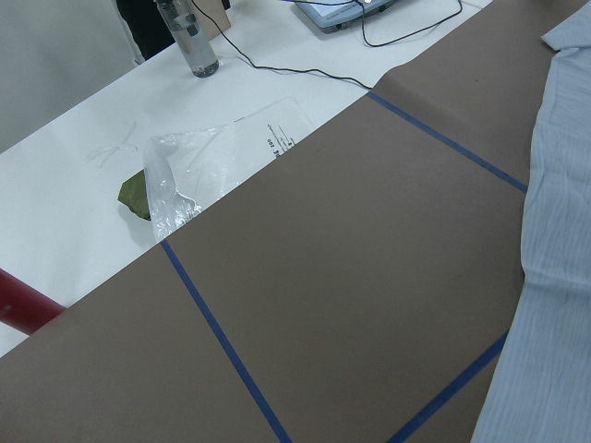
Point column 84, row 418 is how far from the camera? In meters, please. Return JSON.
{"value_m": 0.51}
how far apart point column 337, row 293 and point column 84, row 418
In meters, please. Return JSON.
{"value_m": 0.34}
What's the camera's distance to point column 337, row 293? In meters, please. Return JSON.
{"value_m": 0.52}
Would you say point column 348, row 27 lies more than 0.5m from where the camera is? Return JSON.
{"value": true}
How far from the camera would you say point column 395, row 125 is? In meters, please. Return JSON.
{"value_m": 0.65}
